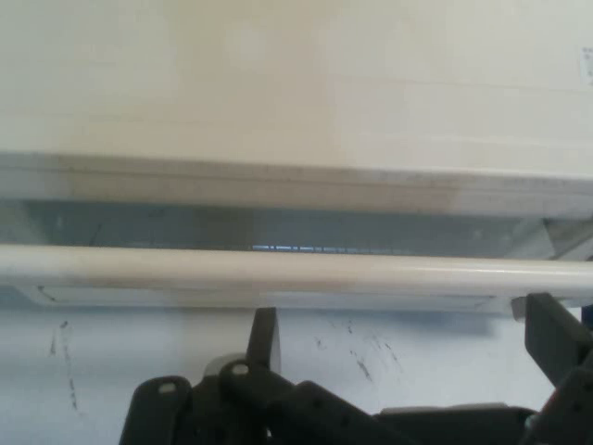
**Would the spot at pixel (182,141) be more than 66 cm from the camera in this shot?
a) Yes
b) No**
b

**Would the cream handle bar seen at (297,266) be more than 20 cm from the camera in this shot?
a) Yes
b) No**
a

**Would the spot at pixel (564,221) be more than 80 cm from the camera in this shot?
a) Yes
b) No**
b

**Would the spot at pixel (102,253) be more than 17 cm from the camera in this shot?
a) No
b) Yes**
b

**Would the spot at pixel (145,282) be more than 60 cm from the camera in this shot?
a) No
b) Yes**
a

